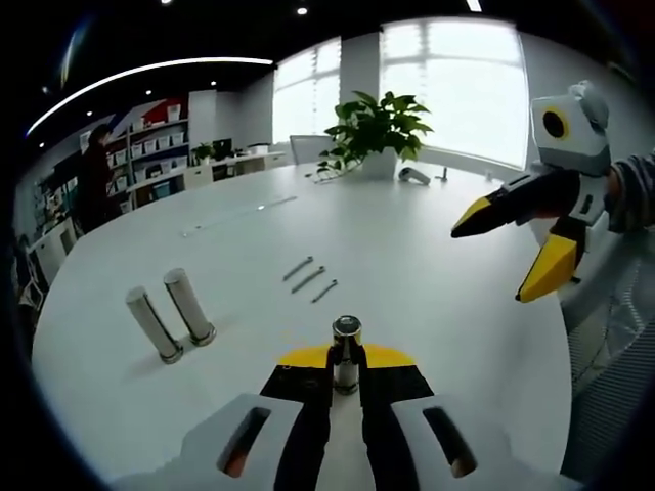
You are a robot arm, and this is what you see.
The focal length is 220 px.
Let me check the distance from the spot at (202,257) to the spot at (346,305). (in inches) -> Approximately 8.7 inches
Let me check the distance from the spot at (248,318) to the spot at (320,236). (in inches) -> Approximately 7.2 inches
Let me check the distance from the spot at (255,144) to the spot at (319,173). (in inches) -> Approximately 144.0 inches
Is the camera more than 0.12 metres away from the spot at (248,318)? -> Yes
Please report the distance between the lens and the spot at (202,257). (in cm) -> Approximately 26.8 centimetres
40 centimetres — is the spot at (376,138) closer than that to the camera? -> No
